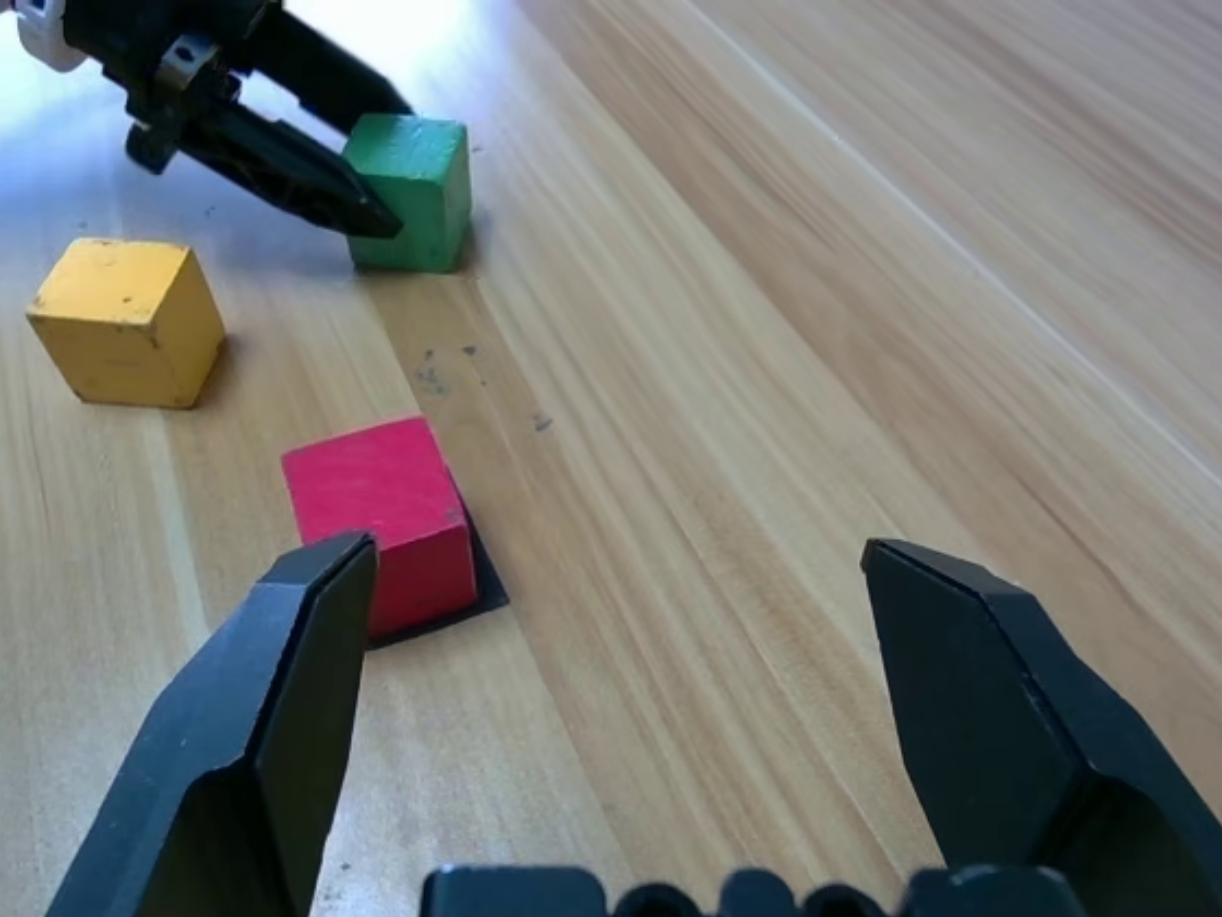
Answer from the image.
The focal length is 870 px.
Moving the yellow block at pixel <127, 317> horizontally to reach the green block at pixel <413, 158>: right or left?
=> Right.
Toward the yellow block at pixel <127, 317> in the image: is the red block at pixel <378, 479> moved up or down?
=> Up.
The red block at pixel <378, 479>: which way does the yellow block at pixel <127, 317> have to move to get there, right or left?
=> Right.
